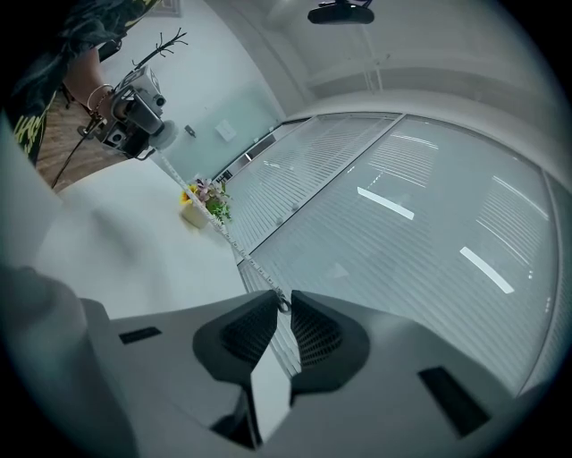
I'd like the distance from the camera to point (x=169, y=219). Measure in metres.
0.371 m.
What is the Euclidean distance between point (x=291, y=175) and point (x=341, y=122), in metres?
0.895 m.
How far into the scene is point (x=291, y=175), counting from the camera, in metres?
0.840 m.
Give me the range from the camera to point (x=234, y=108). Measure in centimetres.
165.2 cm.
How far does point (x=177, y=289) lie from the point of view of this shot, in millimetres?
235 mm.
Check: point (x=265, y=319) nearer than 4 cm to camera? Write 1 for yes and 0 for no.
0
